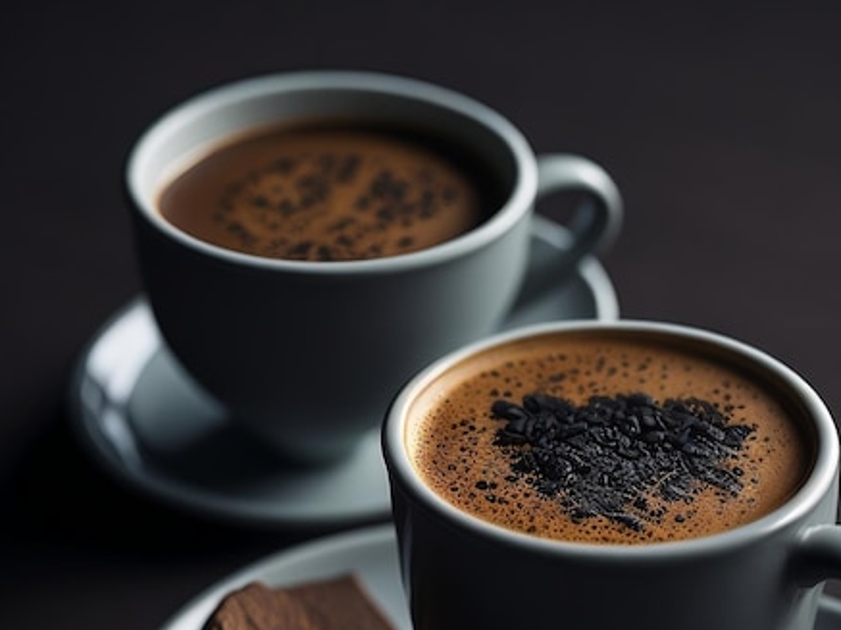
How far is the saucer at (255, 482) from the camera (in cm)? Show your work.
Edge pixels: (75, 366), (616, 318)
Real size: about 11.2 cm
Apparent size = sqrt((616 - 75)^2 + (366 - 318)^2) = 543 px
Focal length: about 3040 px
Distance from the camera = focal length * real size / apparent size = 3040 * 11.2 / 543 = 62.7 cm
